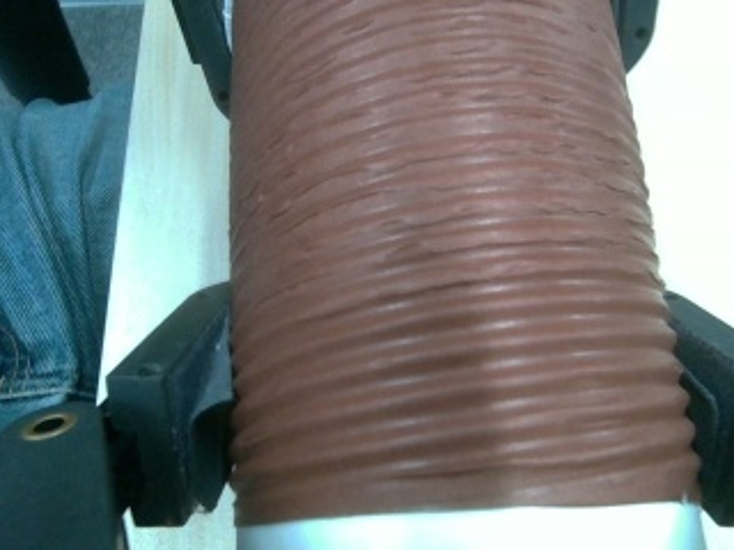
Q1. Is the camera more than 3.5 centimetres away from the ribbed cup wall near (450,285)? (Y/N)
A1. Y

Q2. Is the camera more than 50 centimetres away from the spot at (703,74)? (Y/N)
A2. N

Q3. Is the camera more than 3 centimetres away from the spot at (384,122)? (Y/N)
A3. Y

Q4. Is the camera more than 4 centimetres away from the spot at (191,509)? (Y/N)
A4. Y

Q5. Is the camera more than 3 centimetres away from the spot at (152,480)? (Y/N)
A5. Y

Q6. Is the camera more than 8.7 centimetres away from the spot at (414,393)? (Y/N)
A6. N

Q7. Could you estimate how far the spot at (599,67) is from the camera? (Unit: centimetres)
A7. 7.3

